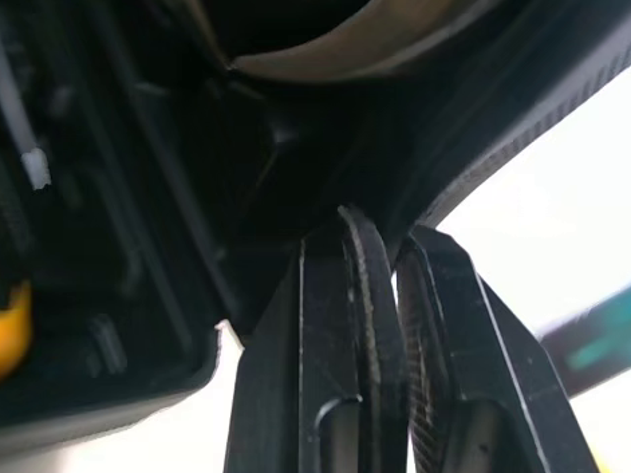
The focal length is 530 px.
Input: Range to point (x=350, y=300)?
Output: 2.7 inches
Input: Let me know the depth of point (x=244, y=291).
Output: 4.2 inches
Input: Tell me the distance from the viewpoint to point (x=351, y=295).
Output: 2.7 inches
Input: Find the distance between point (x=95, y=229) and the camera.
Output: 4.4 inches
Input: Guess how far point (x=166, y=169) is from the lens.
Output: 4.5 inches
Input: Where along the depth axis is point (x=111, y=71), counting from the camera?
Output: 4.7 inches
